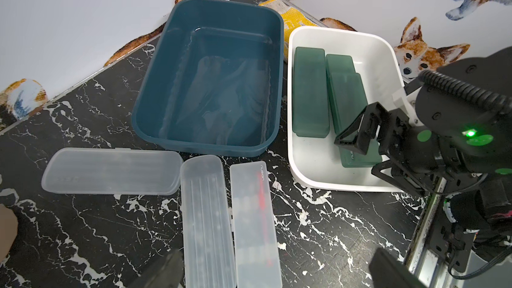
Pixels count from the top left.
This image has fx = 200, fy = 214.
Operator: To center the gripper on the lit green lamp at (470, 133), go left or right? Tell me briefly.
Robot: Right, I think.
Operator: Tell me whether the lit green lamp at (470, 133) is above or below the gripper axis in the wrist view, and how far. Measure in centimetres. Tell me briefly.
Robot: 3.1 cm up in the tool frame.
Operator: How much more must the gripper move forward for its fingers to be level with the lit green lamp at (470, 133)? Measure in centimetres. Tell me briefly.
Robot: Estimated 6.7 cm.
